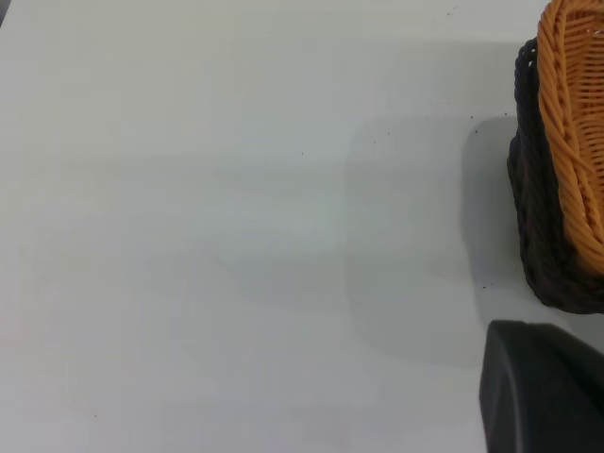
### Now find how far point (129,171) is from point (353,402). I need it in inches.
about 9.7 inches

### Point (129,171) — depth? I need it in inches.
about 18.1 inches

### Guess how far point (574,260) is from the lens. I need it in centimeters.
about 29.9 centimeters

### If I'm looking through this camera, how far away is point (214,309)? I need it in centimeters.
about 41.1 centimeters

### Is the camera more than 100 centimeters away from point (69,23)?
no

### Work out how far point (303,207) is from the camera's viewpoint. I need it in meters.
about 0.449 meters

